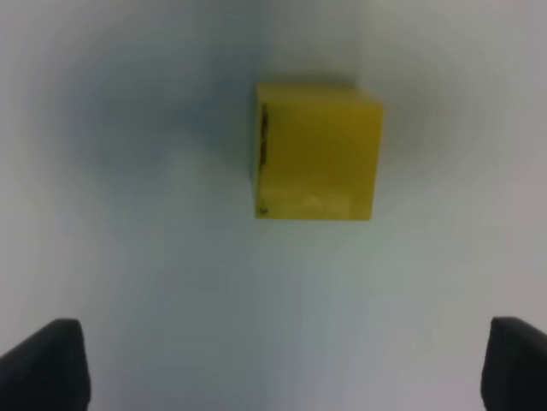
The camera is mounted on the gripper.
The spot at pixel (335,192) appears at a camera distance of 17 cm.
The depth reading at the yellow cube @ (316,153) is 16 cm.
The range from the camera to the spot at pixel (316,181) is 17 cm.
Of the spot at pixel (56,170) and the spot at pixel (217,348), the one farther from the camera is the spot at pixel (217,348).
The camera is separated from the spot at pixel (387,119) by 20 cm.
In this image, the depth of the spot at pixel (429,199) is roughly 21 cm.
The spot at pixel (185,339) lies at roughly 22 cm from the camera.
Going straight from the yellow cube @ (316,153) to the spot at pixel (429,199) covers 7 cm.
